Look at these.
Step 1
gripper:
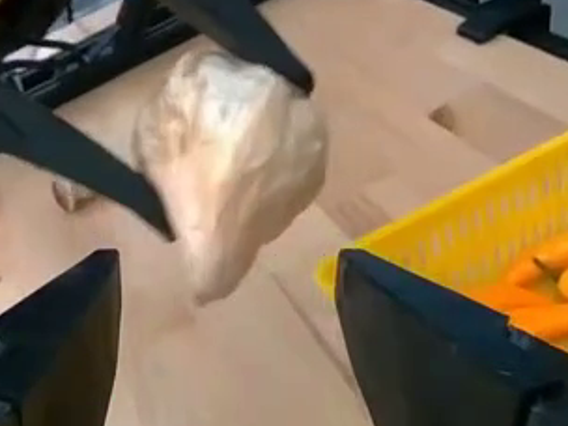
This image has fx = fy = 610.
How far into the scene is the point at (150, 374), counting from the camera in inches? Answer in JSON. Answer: {"answer_in": 12.1}
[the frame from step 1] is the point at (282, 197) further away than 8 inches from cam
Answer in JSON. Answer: {"answer": false}
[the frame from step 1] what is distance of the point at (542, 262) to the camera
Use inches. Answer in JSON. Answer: {"answer_in": 11.3}
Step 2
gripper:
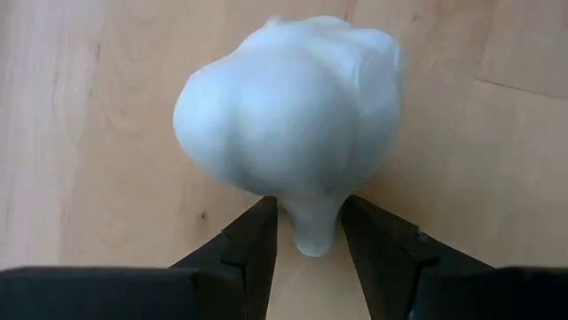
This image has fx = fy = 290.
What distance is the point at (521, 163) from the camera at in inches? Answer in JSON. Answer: {"answer_in": 3.9}
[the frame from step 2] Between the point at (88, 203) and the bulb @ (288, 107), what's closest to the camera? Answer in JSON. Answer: {"answer": "bulb @ (288, 107)"}
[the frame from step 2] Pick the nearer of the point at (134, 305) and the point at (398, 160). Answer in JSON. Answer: {"answer": "point at (134, 305)"}
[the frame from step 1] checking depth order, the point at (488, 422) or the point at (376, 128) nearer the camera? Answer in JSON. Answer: {"answer": "point at (488, 422)"}
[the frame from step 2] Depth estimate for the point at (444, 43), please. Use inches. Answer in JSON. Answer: {"answer_in": 3.9}
